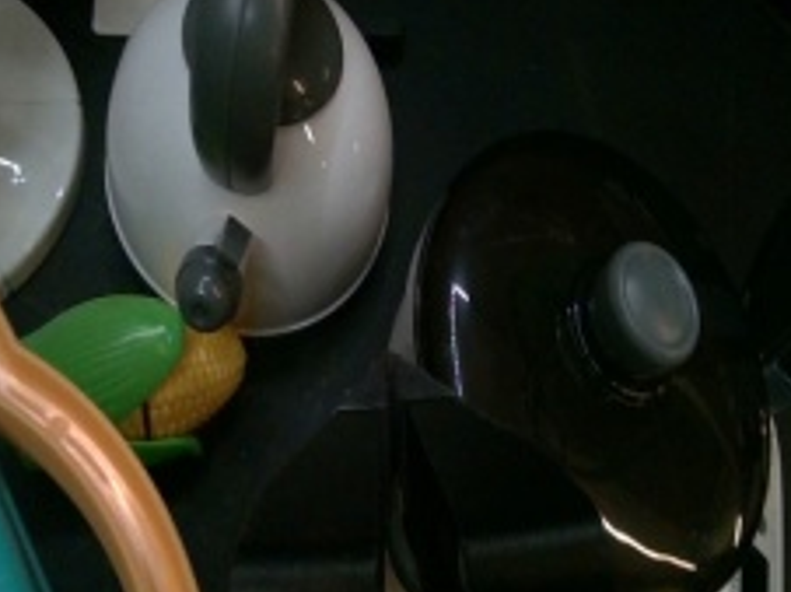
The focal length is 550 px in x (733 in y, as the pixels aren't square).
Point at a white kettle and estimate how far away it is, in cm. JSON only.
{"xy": [246, 148], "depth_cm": 15.7}
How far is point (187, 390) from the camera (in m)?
0.18
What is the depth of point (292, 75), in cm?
17.9
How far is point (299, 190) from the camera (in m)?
0.19
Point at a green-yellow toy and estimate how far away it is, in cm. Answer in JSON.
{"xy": [141, 369], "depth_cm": 17.2}
